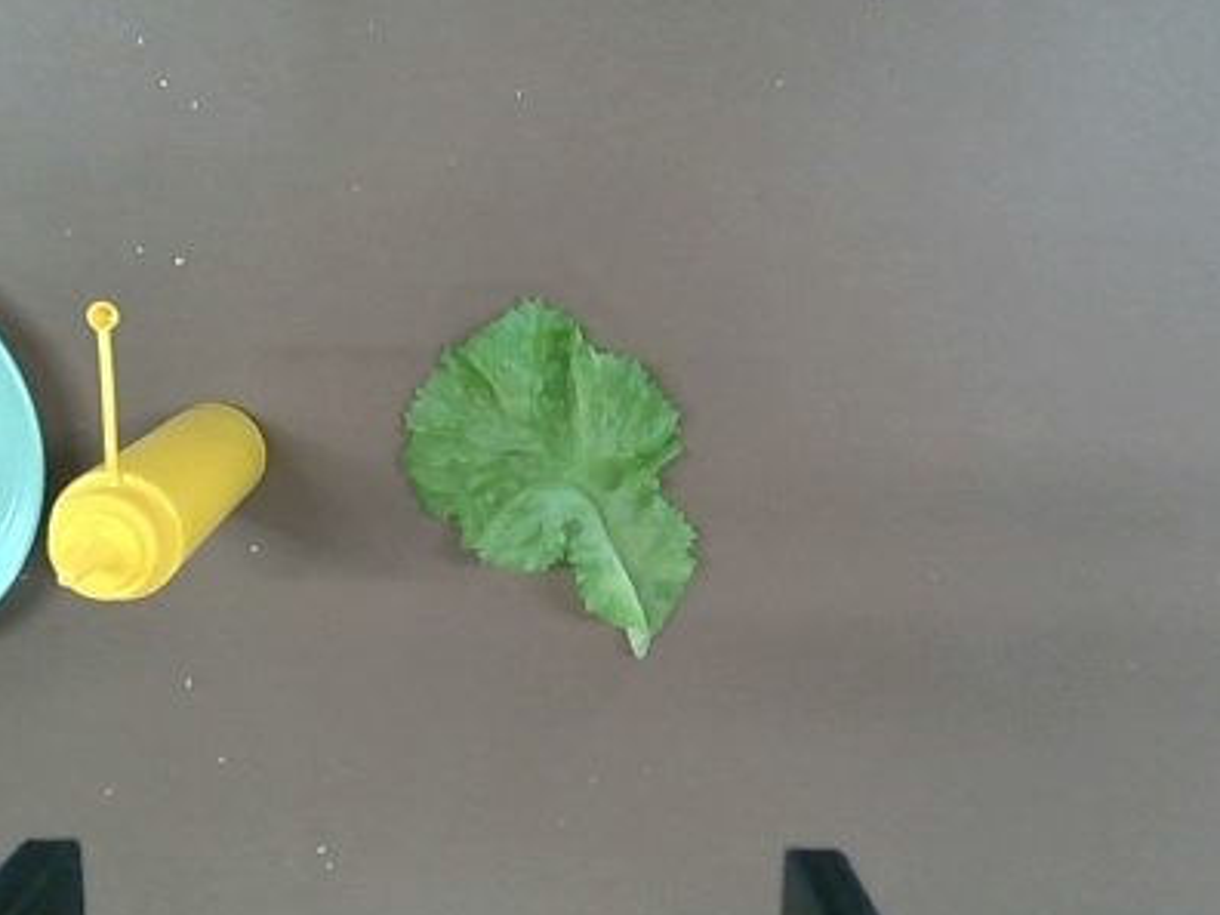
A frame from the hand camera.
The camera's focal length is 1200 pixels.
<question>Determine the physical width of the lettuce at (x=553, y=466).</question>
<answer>15 cm, roughly.</answer>
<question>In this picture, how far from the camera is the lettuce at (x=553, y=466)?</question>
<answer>Somewhere near 54 cm.</answer>
